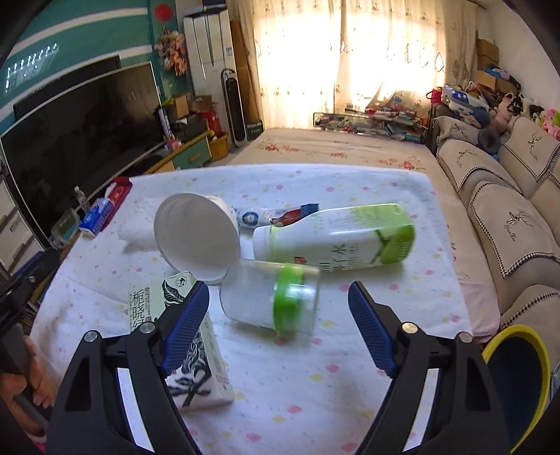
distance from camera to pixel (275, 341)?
About 0.159 m
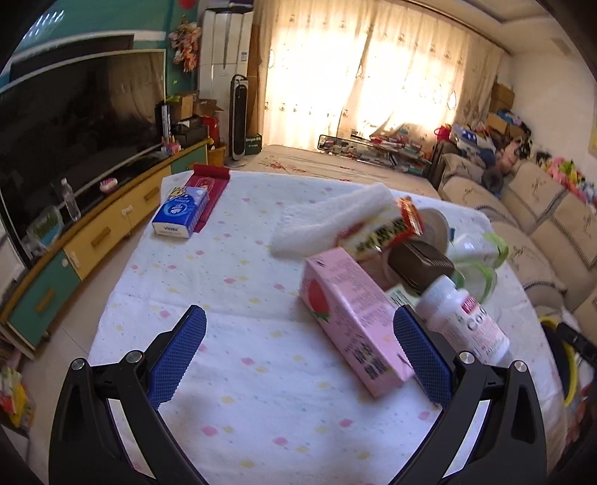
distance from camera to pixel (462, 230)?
About 0.333 m
